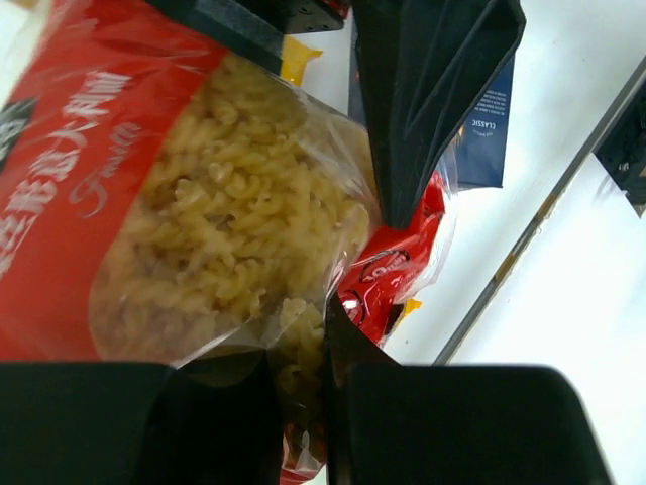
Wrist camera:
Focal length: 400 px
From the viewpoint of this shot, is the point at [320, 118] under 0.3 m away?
Yes.
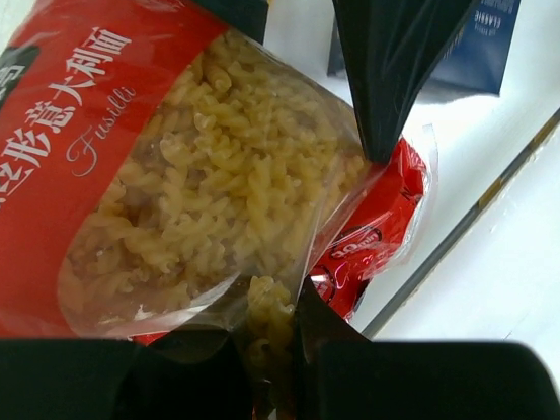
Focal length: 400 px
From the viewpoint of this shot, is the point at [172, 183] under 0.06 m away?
No.
